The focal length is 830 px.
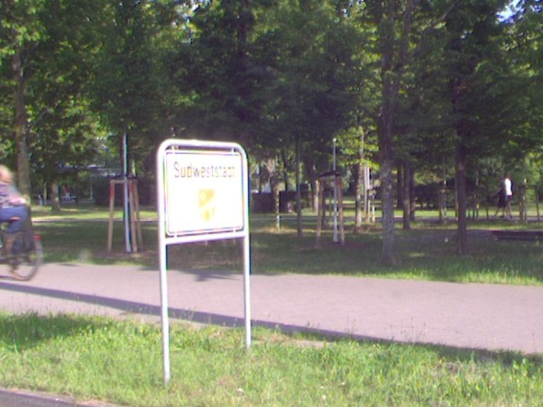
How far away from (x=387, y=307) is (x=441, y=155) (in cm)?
2245

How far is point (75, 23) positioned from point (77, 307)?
411 inches

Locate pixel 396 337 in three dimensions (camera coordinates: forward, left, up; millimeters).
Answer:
(7401, -1131, -1159)

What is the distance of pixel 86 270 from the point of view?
13.5m

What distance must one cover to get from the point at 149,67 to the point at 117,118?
3.73 feet

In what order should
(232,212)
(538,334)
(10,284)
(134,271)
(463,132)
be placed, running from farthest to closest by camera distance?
(463,132)
(134,271)
(10,284)
(538,334)
(232,212)

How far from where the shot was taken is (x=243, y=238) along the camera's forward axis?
6778 millimetres

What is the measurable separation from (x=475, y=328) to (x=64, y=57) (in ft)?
43.1

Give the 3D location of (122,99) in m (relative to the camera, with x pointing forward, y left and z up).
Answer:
(16.58, 2.89, 1.96)

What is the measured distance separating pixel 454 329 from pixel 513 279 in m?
3.34

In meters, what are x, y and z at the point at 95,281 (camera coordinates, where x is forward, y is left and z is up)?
(12.07, 2.49, -1.07)

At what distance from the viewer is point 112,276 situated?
12.6m

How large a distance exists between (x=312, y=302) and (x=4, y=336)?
3.29 metres

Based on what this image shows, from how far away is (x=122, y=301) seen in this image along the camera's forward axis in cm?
1018

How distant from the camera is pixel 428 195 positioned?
155 feet

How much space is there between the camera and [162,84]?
1398cm

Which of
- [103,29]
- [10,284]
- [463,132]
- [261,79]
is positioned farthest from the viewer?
[103,29]

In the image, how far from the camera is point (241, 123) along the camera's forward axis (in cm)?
1453

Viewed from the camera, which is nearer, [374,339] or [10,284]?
[374,339]

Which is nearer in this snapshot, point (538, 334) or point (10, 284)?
point (538, 334)

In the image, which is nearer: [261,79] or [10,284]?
[10,284]

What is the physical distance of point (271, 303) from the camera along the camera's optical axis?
9.59 m

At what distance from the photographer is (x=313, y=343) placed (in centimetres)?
730
